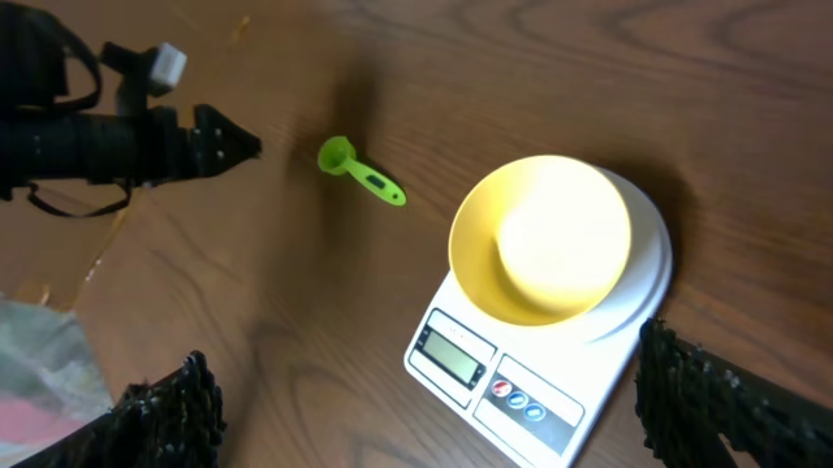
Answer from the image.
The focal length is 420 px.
Direction in the image for moving the display to the pale-yellow bowl near (x=539, y=241)? Answer up or down.
up
Which 3D move takes the white scale near (x=525, y=378) to the pale-yellow bowl near (x=539, y=241), stated as camera left/right, up/down and forward/back distances? Measure in meters. Use signs: + is left and up and forward.
(-0.013, 0.100, 0.008)
State whether the gripper appears to the left or right of the display in the photo.
left
